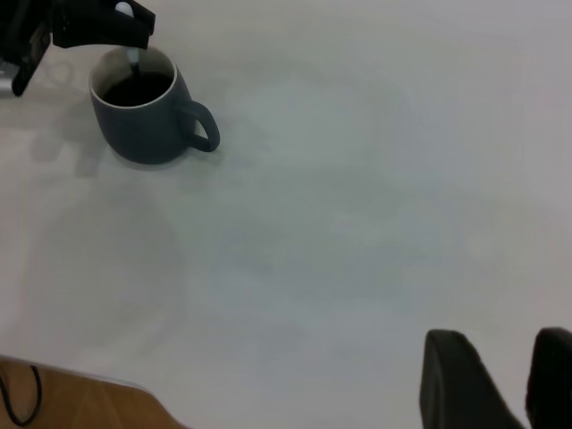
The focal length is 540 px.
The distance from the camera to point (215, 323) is 48.5 cm.
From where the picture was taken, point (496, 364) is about 47.2 cm away.
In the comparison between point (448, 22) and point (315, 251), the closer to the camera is point (315, 251).
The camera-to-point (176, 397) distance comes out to 45.3 cm.
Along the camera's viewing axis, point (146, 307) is 49.2 cm out.
